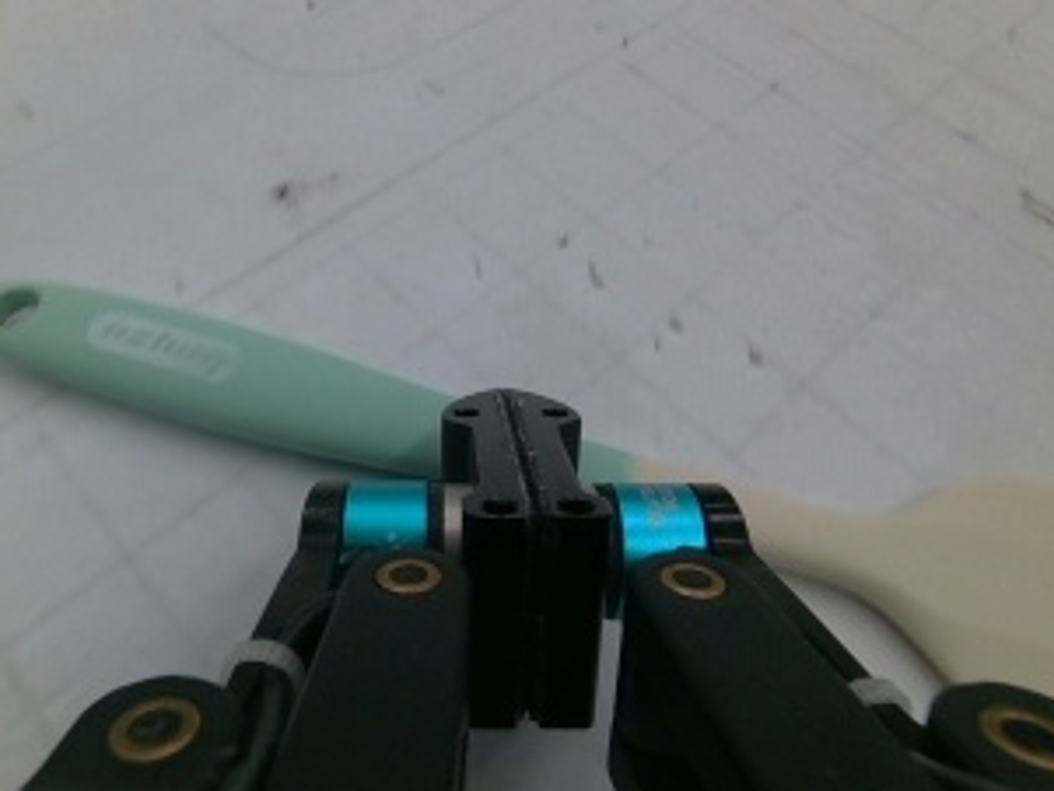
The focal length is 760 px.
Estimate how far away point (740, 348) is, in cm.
13.0
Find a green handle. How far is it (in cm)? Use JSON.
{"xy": [211, 376], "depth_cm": 11.6}
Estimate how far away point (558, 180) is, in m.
0.147
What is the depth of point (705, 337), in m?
0.130
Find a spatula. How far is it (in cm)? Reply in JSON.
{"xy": [1017, 568], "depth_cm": 11.2}
